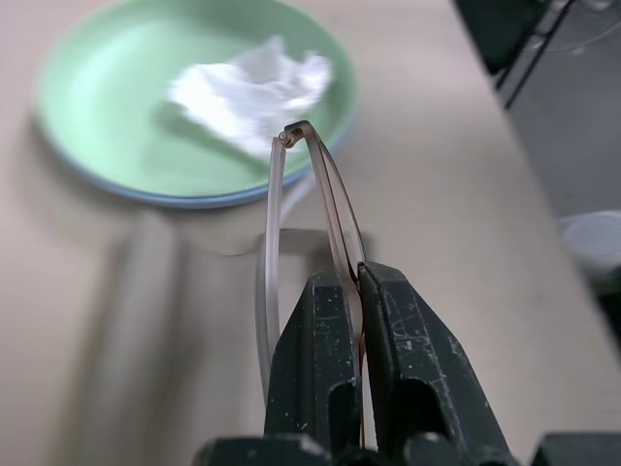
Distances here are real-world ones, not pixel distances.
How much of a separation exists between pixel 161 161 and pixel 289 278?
104 millimetres

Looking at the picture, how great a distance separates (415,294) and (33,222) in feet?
0.72

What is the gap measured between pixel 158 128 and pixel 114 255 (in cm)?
8.8

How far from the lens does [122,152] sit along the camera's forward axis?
223 millimetres

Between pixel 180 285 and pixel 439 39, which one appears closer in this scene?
pixel 180 285

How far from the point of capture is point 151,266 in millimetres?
168

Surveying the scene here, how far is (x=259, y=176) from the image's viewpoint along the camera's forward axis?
0.718 ft

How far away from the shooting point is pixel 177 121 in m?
0.24

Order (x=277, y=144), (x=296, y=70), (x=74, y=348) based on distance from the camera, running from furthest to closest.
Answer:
1. (x=296, y=70)
2. (x=74, y=348)
3. (x=277, y=144)

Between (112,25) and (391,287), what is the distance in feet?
0.95

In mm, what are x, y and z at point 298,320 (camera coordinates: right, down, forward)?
(-2, 17, 74)

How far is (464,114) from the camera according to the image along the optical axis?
10.85 inches

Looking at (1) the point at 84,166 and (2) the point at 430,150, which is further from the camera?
(2) the point at 430,150

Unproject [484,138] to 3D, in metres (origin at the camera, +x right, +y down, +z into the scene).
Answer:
(0.121, -0.067, 0.266)

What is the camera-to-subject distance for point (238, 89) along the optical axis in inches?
9.73

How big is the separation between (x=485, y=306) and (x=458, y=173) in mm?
89

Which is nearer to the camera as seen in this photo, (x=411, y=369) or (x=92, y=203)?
(x=411, y=369)

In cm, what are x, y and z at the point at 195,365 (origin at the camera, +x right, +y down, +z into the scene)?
(-5.1, 5.9, 17.1)

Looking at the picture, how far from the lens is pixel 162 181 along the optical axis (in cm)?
21.1

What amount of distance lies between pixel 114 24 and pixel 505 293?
308 millimetres

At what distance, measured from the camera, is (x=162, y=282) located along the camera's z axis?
0.567 ft

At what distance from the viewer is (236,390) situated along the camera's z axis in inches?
6.61

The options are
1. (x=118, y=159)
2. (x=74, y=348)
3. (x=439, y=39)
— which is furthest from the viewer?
(x=439, y=39)
